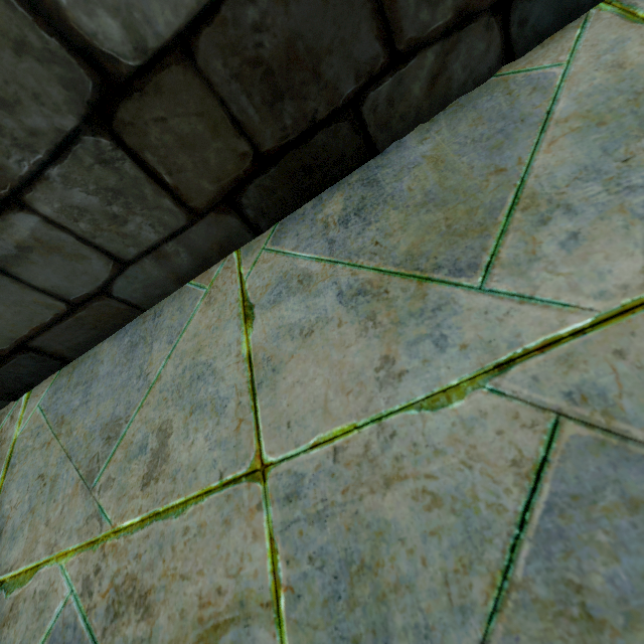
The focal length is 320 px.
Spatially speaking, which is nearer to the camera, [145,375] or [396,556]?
[396,556]

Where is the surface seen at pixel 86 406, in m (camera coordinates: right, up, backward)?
(-0.87, -0.31, -1.18)

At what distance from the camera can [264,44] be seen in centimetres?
71

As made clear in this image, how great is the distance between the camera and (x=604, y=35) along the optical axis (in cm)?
78

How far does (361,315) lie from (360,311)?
0.01 meters

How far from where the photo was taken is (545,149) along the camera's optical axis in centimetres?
73

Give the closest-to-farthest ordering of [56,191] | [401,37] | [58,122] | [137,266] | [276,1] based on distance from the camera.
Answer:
[276,1]
[58,122]
[401,37]
[56,191]
[137,266]

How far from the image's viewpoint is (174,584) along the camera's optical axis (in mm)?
728

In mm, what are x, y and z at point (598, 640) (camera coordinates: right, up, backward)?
(357, -412, -417)

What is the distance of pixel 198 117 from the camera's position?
30.8 inches

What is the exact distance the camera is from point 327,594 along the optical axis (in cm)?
58

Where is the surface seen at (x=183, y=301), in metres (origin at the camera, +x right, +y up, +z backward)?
(-0.50, 0.07, -1.16)

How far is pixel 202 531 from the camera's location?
0.75m

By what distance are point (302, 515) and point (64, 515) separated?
2.79ft

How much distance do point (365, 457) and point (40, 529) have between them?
1117 millimetres

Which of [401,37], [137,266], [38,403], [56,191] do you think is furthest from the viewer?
[38,403]

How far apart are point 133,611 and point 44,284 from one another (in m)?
0.96

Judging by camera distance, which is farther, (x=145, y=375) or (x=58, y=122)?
(x=145, y=375)

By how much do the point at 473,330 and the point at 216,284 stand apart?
83cm

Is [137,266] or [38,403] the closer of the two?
[137,266]

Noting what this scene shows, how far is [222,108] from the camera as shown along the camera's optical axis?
78cm

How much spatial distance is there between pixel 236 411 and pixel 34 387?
1.20 meters

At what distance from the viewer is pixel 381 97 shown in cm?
87
